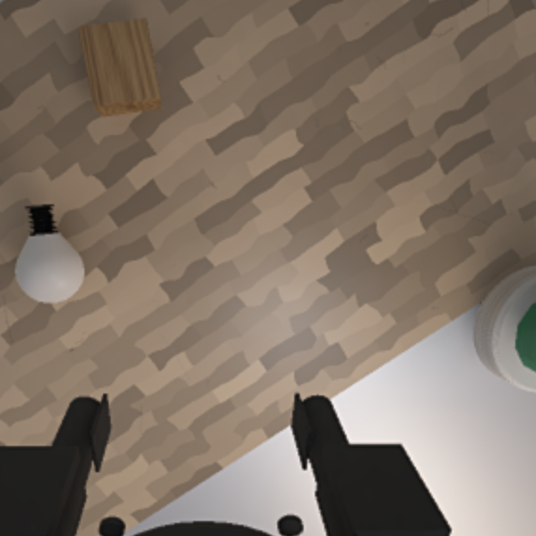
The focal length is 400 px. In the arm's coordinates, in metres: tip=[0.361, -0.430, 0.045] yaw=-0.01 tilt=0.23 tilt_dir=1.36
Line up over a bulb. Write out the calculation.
Bulb: pixel (47, 261)
Where the gripper would land: (191, 307)
Gap right in the picture ~ -0.081 m
Gap up in the picture ~ 0.037 m
Picture right, in the arm's axes = (cos(yaw), sin(yaw)) = (cos(-0.01), sin(-0.01)) = (1.000, -0.010)
Picture up, in the arm's axes = (-sin(yaw), cos(yaw)) = (0.010, 1.000)
Move = gap right * picture right + gap up * picture up = -0.081 * (1.000, -0.010) + 0.037 * (0.010, 1.000) = (-0.081, 0.038) m
Goal = tip + move = (0.361, -0.430) + (-0.081, 0.038) = (0.280, -0.392) m
Length of the move = sqrt((-0.081)**2 + 0.038**2) = 0.089 m
Lined up to begin with (within 0.02 m)? 0.089 >= 0.02, so no
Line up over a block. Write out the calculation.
Block: pixel (120, 66)
Where the gripper would land: (191, 307)
Gap right in the picture ~ -0.038 m
Gap up in the picture ~ 0.142 m
Picture right, in the arm's axes = (cos(yaw), sin(yaw)) = (cos(-0.01), sin(-0.01)) = (1.000, -0.010)
Picture up, in the arm's axes = (-sin(yaw), cos(yaw)) = (0.010, 1.000)
Move = gap right * picture right + gap up * picture up = -0.038 * (1.000, -0.010) + 0.142 * (0.010, 1.000) = (-0.037, 0.142) m
Goal = tip + move = (0.361, -0.430) + (-0.037, 0.142) = (0.324, -0.288) m
Length of the move = sqrt((-0.037)**2 + 0.142**2) = 0.147 m
Lined up to begin with (within 0.02 m)? 0.147 >= 0.02, so no
